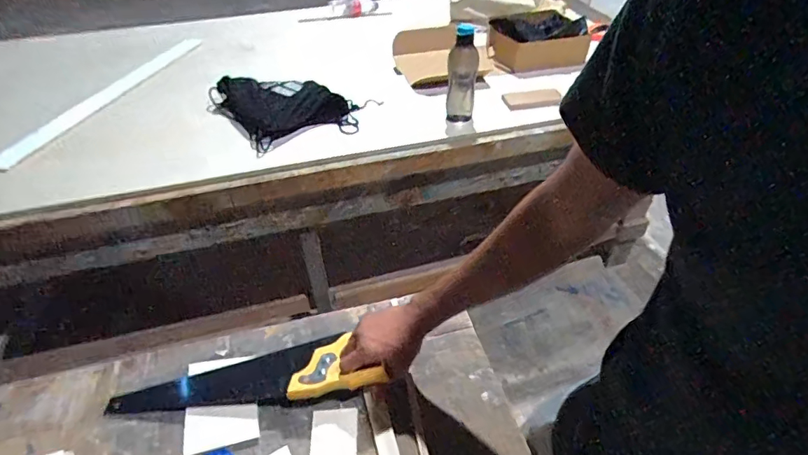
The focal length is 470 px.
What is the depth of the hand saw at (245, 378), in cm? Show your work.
Opposite edges: (104, 412), (386, 374)
Physical span ~ 41.5 cm
Span in pixels = sqrt((386 - 104)**2 + (412 - 374)**2) = 285 px
Distance = focal length * physical span / span in pixels = 470 * 41.5 / 285 = 68.4 cm
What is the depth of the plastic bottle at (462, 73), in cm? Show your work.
Opposite edges: (464, 23), (461, 122)
Physical span ~ 26.2 cm
Span in pixels = sqrt((464 - 461)**2 + (122 - 23)**2) = 99 px
Distance = focal length * physical span / span in pixels = 470 * 26.2 / 99 = 124.4 cm
